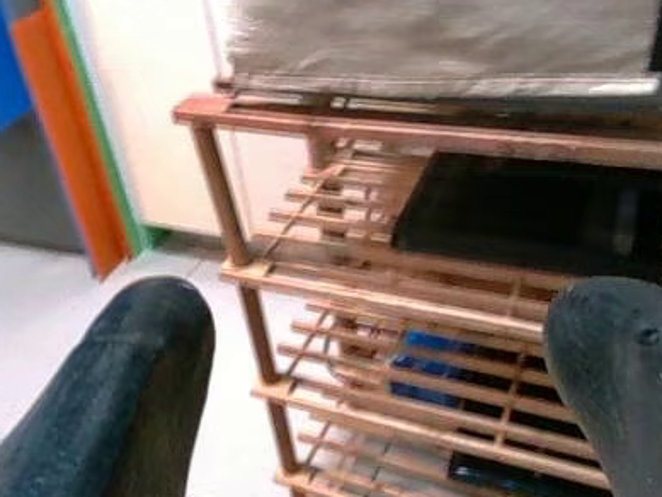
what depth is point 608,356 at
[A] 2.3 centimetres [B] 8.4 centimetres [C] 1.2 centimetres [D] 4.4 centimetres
[B] 8.4 centimetres
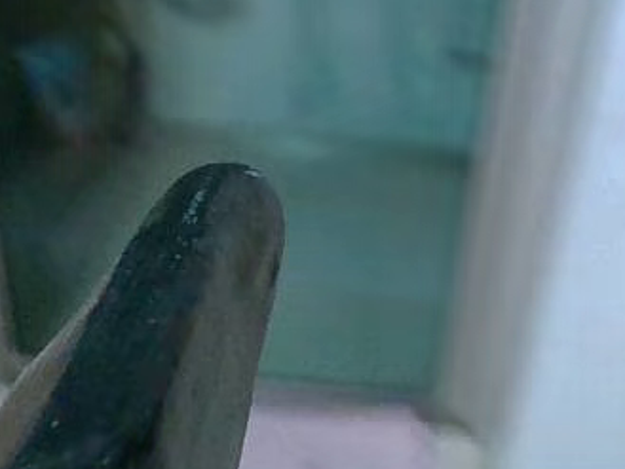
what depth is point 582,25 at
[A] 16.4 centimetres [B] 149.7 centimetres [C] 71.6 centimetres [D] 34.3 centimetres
[C] 71.6 centimetres
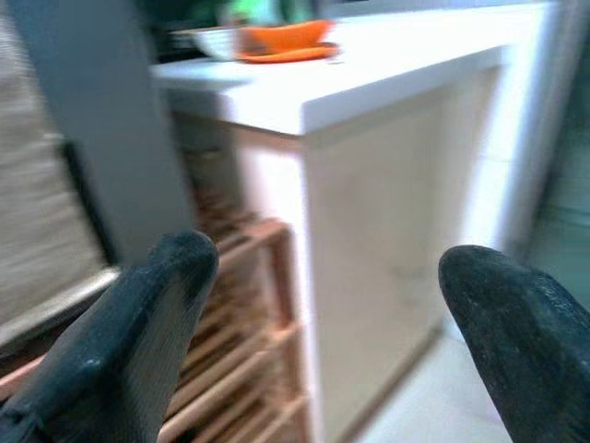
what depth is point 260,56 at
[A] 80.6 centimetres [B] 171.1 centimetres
[A] 80.6 centimetres
